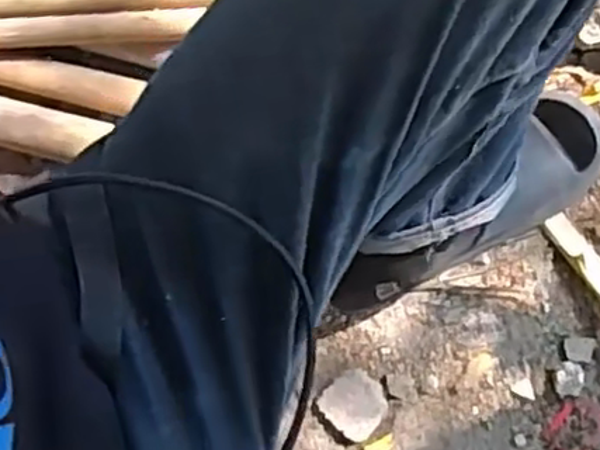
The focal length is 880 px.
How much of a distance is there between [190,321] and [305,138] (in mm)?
133

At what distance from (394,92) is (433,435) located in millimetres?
498

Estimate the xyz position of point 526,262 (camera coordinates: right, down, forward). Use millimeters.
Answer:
(217, 36, 835)

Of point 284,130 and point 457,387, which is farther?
point 457,387

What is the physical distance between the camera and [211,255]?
487 mm

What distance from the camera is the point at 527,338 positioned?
32.21 inches

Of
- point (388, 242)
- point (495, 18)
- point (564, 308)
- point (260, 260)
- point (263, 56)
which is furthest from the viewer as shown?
point (564, 308)

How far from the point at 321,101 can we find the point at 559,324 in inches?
18.79

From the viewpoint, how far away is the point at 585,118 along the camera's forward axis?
2.629 ft

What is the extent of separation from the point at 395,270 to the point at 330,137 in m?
0.328

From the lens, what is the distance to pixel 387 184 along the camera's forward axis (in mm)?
470

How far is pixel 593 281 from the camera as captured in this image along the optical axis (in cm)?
79.6

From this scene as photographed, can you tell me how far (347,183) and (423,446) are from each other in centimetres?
46.0

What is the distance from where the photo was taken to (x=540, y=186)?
801 millimetres

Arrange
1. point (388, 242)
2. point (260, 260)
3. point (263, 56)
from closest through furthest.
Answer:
point (263, 56)
point (260, 260)
point (388, 242)

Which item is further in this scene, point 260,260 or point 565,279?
point 565,279

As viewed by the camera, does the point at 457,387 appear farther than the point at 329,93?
Yes

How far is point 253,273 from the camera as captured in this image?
0.490 meters

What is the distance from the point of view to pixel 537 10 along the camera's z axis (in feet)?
1.324

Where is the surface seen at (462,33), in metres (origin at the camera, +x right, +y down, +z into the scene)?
(0.075, -0.089, 0.403)

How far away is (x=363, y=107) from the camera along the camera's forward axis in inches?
16.60

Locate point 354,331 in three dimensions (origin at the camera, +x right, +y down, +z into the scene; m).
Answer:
(0.054, 0.104, 0.863)

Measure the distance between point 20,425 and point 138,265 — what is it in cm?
11.1
